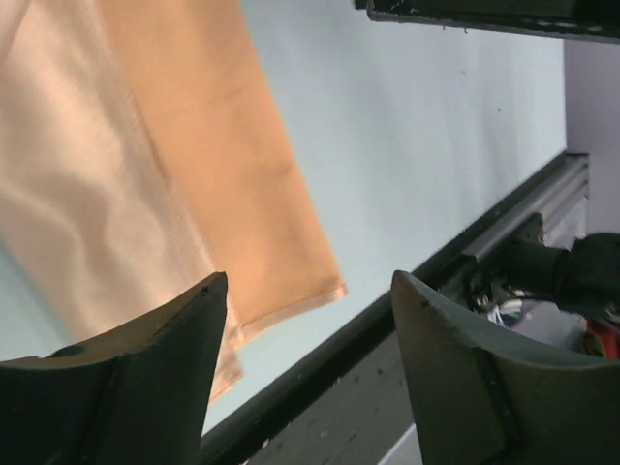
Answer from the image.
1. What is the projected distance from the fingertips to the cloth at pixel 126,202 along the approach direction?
about 52 millimetres
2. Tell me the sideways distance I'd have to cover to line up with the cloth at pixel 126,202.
left 92 millimetres
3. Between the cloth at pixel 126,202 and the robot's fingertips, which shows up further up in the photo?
the cloth at pixel 126,202
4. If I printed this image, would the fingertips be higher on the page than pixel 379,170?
no
